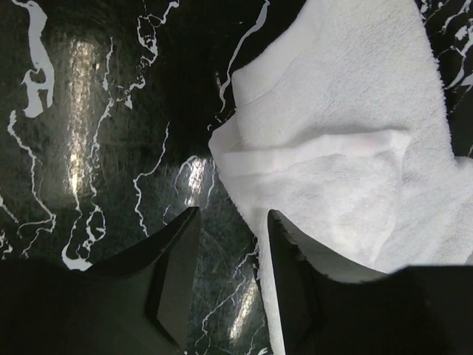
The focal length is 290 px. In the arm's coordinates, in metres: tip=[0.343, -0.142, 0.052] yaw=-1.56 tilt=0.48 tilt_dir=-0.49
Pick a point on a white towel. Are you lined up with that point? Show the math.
White towel: at (347, 95)
Spot straight below the gripper: (219, 182)
Error right in the image ≈ 0.079 m
Error up in the image ≈ 0.054 m
Image right, in the arm's axes = (cos(yaw), sin(yaw)) = (cos(-1.56), sin(-1.56)) = (0.011, -1.000)
Image up, in the arm's axes = (-sin(yaw), cos(yaw)) = (1.000, 0.011)
Move = error right × image right + error up × image up = 0.079 × (0.011, -1.000) + 0.054 × (1.000, 0.011) = (0.055, -0.078) m
New position = tip + move = (0.343, -0.142) + (0.055, -0.078) = (0.398, -0.220) m
Distance to move = √(0.055² + (-0.078)²) = 0.095 m
Lined up (within 0.02 m)? 0.095 ≥ 0.02, so no
